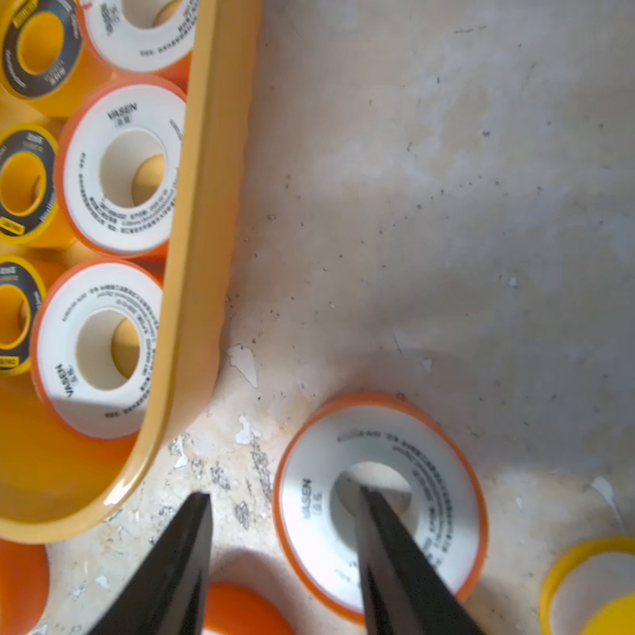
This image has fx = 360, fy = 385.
1. Which direction, left or right, must x grow across the image so that the orange-rimmed sealing tape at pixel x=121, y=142 gets a larger x than the black-and-yellow spool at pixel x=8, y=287?
right
2. Were the orange-rimmed sealing tape and the black-and-yellow spool swapped, would the camera then see the black-and-yellow spool to the left or right of the orange-rimmed sealing tape?
right
